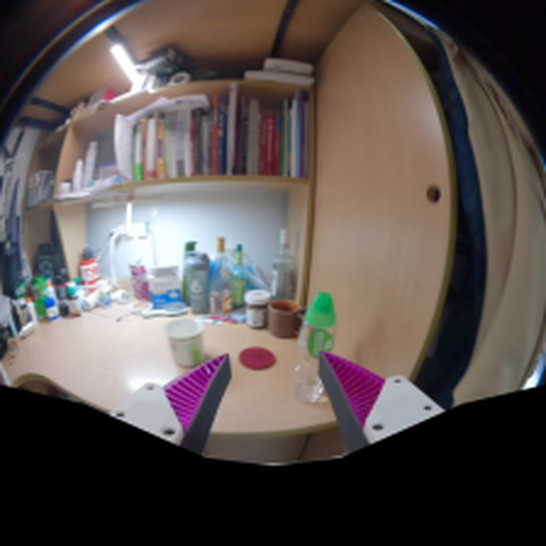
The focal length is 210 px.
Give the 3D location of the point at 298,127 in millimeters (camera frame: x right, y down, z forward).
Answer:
(78, -442, 543)

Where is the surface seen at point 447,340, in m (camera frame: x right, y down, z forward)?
(0.361, 0.141, 0.310)

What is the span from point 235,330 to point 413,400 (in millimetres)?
624

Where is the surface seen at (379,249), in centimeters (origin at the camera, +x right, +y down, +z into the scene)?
(17.3, -3.6, 31.8)

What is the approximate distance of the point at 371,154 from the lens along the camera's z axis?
1.012 ft

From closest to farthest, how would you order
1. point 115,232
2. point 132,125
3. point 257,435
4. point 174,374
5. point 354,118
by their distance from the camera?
point 257,435
point 354,118
point 174,374
point 132,125
point 115,232

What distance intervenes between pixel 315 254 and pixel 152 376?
1.788 feet

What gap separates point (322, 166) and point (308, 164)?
2.73 inches

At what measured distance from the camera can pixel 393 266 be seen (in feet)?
0.916

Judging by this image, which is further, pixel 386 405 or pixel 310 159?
pixel 310 159

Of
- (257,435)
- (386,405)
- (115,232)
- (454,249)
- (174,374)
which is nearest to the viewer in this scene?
(386,405)

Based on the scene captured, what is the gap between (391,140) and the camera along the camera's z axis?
0.807ft

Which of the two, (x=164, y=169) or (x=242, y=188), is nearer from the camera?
(x=164, y=169)

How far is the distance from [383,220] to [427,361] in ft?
1.097

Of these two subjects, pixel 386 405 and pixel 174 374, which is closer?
pixel 386 405

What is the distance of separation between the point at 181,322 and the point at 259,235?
61.5 cm

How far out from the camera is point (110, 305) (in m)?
0.687

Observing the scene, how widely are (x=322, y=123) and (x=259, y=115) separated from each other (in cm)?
21.5

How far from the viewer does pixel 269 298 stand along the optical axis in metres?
0.666

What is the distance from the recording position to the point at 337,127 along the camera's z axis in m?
0.419

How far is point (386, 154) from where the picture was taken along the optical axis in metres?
0.267

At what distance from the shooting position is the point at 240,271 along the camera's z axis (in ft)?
2.506

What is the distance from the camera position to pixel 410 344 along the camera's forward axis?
0.229m
